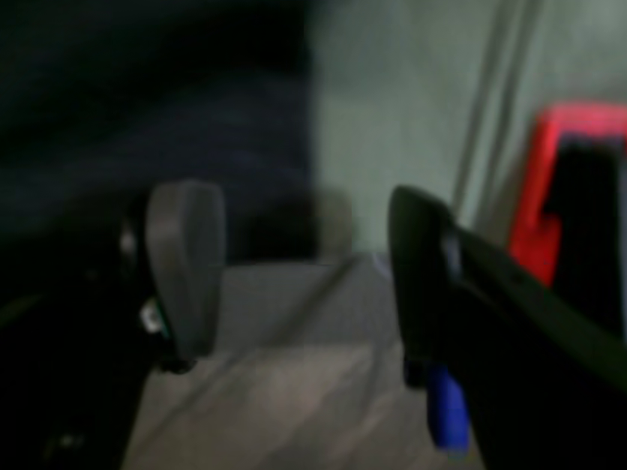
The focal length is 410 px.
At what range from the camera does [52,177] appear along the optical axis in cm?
12.2

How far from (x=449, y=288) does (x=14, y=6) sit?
12.5cm

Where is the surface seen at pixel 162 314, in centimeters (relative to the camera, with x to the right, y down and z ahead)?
(-3.1, 1.6, 8.2)

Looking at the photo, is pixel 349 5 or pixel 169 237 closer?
pixel 169 237

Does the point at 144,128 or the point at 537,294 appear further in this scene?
the point at 144,128

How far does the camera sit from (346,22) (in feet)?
0.379

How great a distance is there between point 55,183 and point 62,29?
4.3 centimetres

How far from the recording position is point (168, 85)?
0.117 metres

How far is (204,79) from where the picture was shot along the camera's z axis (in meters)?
0.118

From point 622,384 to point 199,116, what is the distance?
0.375 ft

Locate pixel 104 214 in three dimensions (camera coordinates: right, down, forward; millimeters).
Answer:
(-65, -6, 127)

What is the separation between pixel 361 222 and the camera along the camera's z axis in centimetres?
13.9

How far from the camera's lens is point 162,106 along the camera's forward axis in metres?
0.119

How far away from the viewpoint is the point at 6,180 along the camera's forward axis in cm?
12.0

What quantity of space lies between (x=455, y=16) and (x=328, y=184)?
0.059 m

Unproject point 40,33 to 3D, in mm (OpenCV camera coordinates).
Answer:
(-72, -53, 107)

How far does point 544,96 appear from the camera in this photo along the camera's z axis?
125mm

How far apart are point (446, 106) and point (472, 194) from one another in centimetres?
2.9

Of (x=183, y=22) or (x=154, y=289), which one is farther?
(x=183, y=22)

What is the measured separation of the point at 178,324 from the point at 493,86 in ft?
0.361

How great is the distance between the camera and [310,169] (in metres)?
0.131
